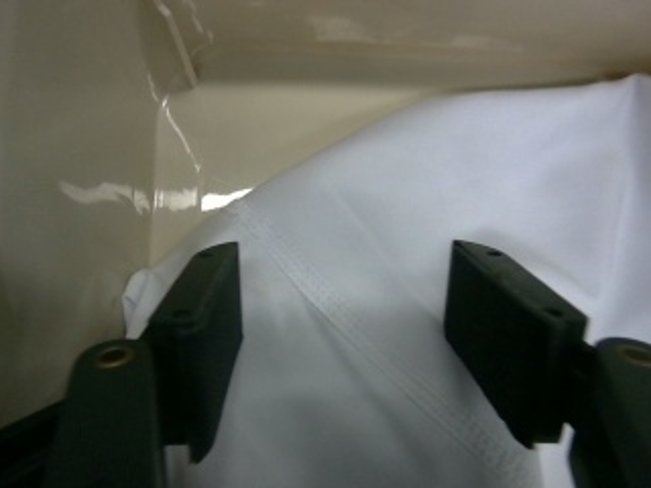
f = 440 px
the spot at 375,360 depth from viewpoint: 96 millimetres
estimated depth of the cloth @ 487,173: 119 millimetres
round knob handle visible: false
straight-line distance the spot at 165,338 to the spot at 582,139: 120 millimetres
